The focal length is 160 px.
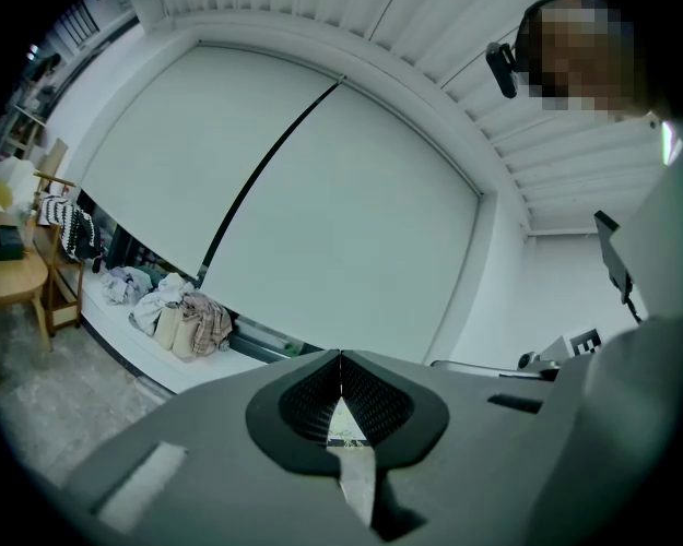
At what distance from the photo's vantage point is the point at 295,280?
0.95 meters

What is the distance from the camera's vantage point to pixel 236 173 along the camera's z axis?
802mm

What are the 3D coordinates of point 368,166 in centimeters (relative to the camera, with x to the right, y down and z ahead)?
(19.0, -74.9, 103.0)

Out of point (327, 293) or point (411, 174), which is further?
point (411, 174)

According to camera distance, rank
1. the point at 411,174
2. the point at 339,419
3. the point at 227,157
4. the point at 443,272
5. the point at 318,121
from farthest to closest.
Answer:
the point at 443,272 → the point at 411,174 → the point at 318,121 → the point at 227,157 → the point at 339,419

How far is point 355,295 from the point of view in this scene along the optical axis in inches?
41.63

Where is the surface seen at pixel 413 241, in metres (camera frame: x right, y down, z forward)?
(0.538, -0.233, 1.162)

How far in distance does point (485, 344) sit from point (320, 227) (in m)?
1.80

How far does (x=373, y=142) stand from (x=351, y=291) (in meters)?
1.11

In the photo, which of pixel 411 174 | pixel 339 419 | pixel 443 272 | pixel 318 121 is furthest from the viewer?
pixel 443 272

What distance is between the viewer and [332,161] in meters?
0.96

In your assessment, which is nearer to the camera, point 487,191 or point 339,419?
point 339,419

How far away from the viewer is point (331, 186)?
971 millimetres

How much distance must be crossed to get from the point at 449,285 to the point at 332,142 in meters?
1.47

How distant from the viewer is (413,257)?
1.17 meters

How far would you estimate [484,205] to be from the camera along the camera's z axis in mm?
1349

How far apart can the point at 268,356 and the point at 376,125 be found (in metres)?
1.92

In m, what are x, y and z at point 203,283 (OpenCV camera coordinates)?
(-0.801, 0.062, 0.802)

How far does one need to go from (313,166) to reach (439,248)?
45.19 inches

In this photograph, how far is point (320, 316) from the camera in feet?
3.29

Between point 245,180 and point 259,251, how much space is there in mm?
440

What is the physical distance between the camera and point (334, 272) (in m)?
1.01

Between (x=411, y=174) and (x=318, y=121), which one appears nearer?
(x=318, y=121)
